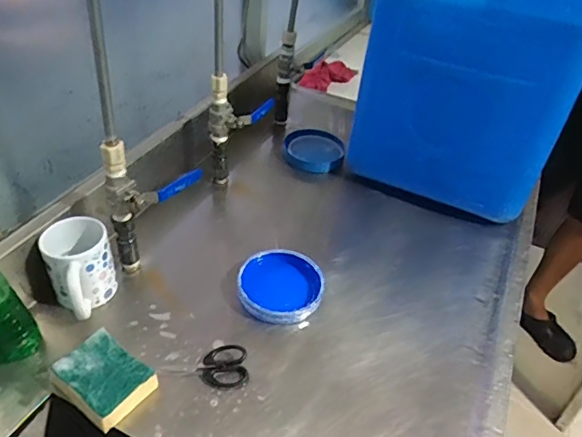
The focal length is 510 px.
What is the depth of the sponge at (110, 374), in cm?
58.4
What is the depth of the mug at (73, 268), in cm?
65.9
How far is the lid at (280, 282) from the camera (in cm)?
71.0
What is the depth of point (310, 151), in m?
0.971
